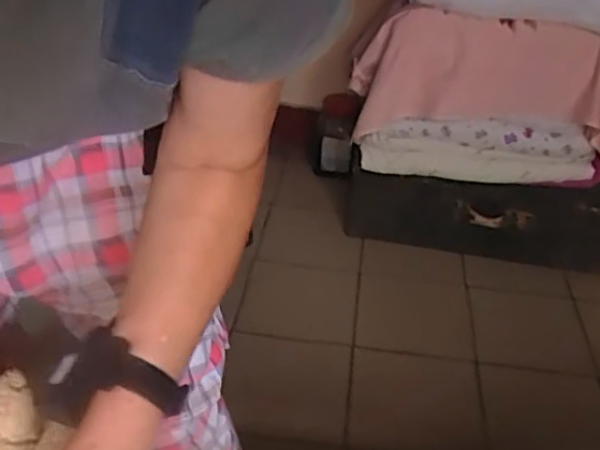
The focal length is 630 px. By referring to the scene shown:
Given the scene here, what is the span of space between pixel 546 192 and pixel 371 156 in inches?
18.17

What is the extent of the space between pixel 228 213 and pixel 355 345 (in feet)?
3.541

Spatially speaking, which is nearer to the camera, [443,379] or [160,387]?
[160,387]

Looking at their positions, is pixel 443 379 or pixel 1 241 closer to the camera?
pixel 1 241

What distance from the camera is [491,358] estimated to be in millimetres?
1528

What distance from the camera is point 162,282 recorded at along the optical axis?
17.11 inches

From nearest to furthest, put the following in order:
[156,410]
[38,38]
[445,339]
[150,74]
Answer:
[38,38], [150,74], [156,410], [445,339]

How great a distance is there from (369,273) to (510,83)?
1.921ft

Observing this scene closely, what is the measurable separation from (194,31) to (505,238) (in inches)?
56.95

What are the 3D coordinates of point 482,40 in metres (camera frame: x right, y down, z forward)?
(0.409, -0.410, 1.422)

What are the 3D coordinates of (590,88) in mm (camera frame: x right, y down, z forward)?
(640, -299, 1375)

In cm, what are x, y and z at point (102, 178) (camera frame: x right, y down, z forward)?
(-18.9, -4.3, 63.0)

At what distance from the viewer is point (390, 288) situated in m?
1.624

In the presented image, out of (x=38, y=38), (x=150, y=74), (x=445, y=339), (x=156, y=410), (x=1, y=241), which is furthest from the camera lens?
(x=445, y=339)

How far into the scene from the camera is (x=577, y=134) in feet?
4.708

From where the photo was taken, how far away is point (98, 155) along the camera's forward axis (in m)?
0.624

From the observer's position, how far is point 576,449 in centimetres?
131.8

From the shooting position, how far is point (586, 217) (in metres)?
1.582

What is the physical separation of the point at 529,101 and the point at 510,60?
102 mm

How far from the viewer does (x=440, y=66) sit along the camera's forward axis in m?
1.471

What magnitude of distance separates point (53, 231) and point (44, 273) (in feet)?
0.151

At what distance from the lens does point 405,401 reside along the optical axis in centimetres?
139.0

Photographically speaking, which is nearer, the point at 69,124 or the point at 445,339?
the point at 69,124
